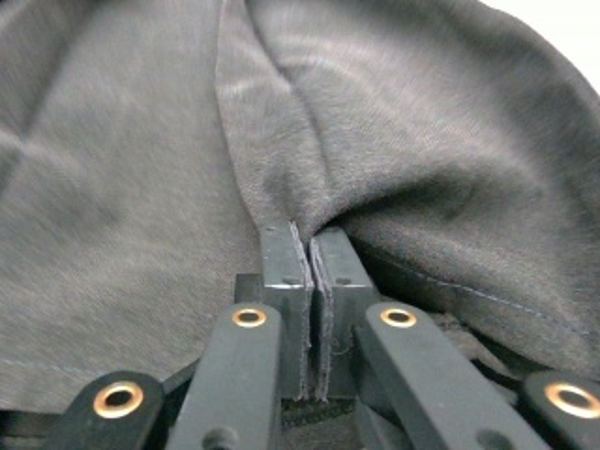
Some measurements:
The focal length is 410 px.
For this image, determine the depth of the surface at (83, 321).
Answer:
Roughly 12.1 cm
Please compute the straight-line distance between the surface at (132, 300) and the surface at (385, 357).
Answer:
Roughly 9.4 cm
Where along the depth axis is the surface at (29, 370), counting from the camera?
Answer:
Roughly 10.8 cm
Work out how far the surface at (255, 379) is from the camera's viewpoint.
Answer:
Roughly 5.5 cm
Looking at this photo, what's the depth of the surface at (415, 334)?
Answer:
Roughly 6.7 cm
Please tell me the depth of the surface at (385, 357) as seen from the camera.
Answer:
Roughly 6.4 cm
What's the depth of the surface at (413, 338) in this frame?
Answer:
Roughly 6.6 cm
